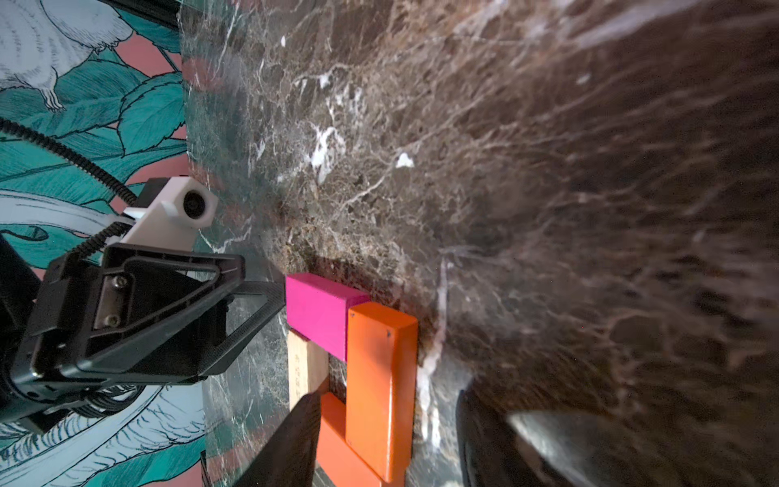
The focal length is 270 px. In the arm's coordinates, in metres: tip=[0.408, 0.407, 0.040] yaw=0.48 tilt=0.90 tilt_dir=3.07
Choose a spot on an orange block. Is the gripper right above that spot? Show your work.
Orange block: pixel (382, 330)
Going straight down, the gripper lands at: (418, 388)
Offset right in the image ≈ -0.009 m
Offset up in the image ≈ 0.022 m
Image right, in the arm's axes = (cos(yaw), sin(yaw)) = (cos(0.48), sin(0.48)) = (0.887, 0.462)
Image up, in the arm's axes = (-sin(yaw), cos(yaw)) = (-0.462, 0.887)
Move = offset right · image right + offset up · image up = -0.009 · (0.887, 0.462) + 0.022 · (-0.462, 0.887) = (-0.018, 0.015) m
New position = tip + move = (0.408, 0.407) + (-0.018, 0.015) = (0.390, 0.422) m
Distance to move = √((-0.018)² + 0.015²) = 0.023 m
Lined up (within 0.02 m)? 0.023 ≥ 0.02, so no
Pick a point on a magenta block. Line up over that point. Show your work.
Magenta block: pixel (320, 300)
Going straight down, the gripper lands at: (418, 388)
Offset right in the image ≈ -0.052 m
Offset up in the image ≈ 0.026 m
Image right, in the arm's axes = (cos(yaw), sin(yaw)) = (cos(0.48), sin(0.48)) = (0.887, 0.462)
Image up, in the arm's axes = (-sin(yaw), cos(yaw)) = (-0.462, 0.887)
Move = offset right · image right + offset up · image up = -0.052 · (0.887, 0.462) + 0.026 · (-0.462, 0.887) = (-0.058, -0.001) m
New position = tip + move = (0.408, 0.407) + (-0.058, -0.001) = (0.350, 0.406) m
Distance to move = √((-0.058)² + (-0.001)²) = 0.058 m
Lined up to begin with (within 0.02 m)? 0.058 ≥ 0.02, so no
